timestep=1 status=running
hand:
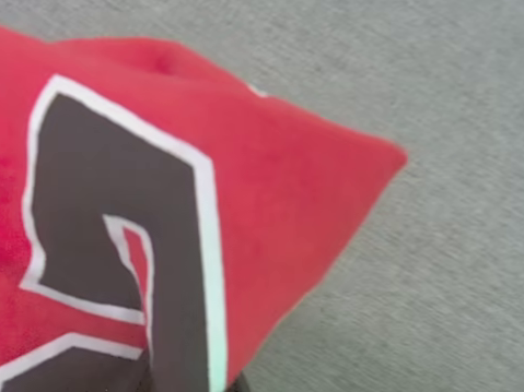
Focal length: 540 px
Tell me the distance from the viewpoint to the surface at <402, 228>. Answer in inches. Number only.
7.5

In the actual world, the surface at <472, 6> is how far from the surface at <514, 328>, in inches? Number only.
5.2

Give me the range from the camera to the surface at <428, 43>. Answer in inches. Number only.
8.9

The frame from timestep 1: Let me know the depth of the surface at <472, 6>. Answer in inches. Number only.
9.5

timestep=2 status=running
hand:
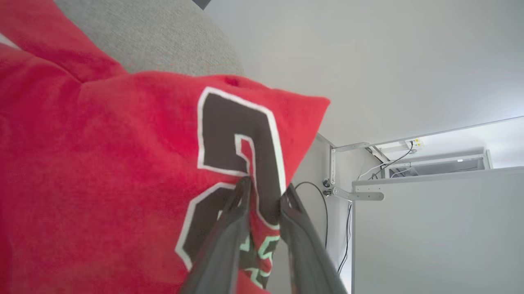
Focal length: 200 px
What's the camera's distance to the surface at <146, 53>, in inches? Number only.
7.6

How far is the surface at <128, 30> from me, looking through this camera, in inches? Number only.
7.3

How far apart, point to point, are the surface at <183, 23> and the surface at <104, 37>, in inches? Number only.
3.9

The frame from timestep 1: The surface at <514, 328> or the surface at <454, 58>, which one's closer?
surface at <514, 328>

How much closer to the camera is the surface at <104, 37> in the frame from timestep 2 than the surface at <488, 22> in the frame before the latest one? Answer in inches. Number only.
2.9

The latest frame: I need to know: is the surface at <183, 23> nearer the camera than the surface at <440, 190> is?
Yep.

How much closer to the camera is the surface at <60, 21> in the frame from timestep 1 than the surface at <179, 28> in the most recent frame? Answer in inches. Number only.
1.6

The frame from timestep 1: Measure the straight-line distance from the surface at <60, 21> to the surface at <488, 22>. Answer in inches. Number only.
6.6

